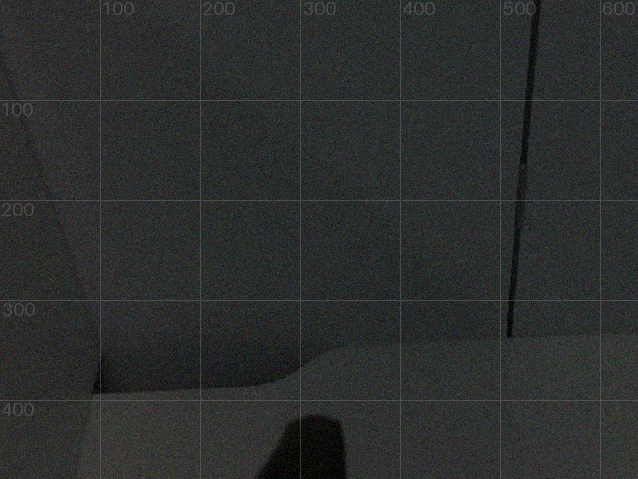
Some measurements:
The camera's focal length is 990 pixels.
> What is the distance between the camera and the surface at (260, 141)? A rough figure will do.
53 cm.
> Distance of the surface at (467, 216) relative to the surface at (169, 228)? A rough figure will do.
17 cm.
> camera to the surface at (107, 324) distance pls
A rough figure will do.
63 cm.
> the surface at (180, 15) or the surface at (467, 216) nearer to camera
The surface at (180, 15).
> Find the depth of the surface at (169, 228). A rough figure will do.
57 cm.
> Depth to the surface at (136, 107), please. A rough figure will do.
51 cm.
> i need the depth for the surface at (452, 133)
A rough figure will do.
52 cm.
